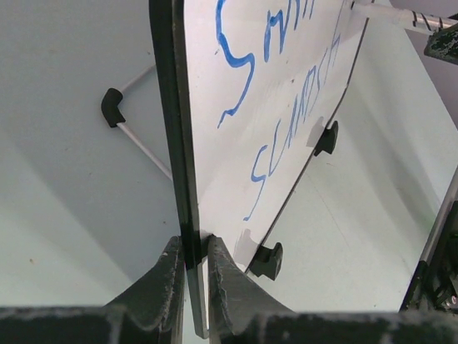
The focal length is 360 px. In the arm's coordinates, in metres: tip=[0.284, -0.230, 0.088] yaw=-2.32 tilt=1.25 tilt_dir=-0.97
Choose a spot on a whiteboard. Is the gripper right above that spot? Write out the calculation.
Whiteboard: at (271, 49)
Spot straight below the gripper: (121, 269)
Offset right in the picture ≈ 0.002 m
Offset up in the picture ≈ 0.066 m
Picture right, in the arm's axes = (cos(yaw), sin(yaw)) = (cos(-2.32), sin(-2.32)) = (-0.681, -0.732)
Picture up, in the arm's axes = (-sin(yaw), cos(yaw)) = (0.732, -0.681)
Move = offset right * picture right + offset up * picture up = 0.002 * (-0.681, -0.732) + 0.066 * (0.732, -0.681) = (0.047, -0.046) m
Target = tip + move = (0.284, -0.230) + (0.047, -0.046) = (0.331, -0.276) m
Length of the move = sqrt(0.047^2 + (-0.046)^2) = 0.066 m
Lined up (within 0.02 m)? 0.066 >= 0.02, so no
